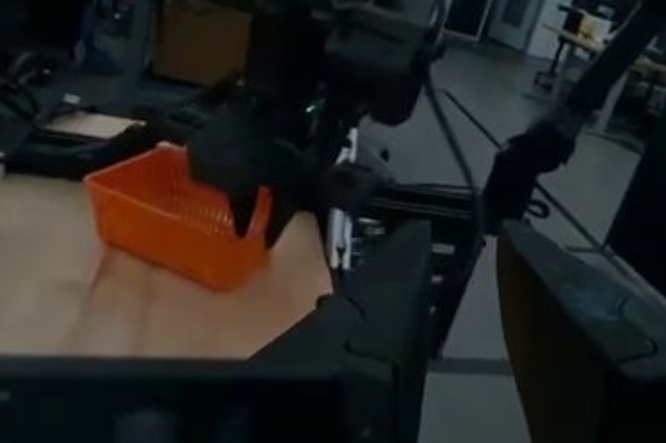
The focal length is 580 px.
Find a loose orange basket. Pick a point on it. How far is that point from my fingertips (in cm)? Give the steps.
Where the fingertips would meet: pixel (472, 252), depth ≈ 11.0 cm
Loose orange basket: pixel (170, 226), depth ≈ 49.4 cm
Ahead = object depth - fingertip depth = 49.4 - 11.0 = 38.4 cm
Right of the fingertips ≈ -22.1 cm
Down from the fingertips ≈ 4.5 cm
Distance = sqrt(ahead^2 + right^2 + down^2) = sqrt(38.4^2 + (-22.1)^2 + 4.5^2) = 44.5 cm
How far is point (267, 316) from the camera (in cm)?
49.9
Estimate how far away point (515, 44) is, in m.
5.463
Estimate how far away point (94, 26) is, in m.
3.114
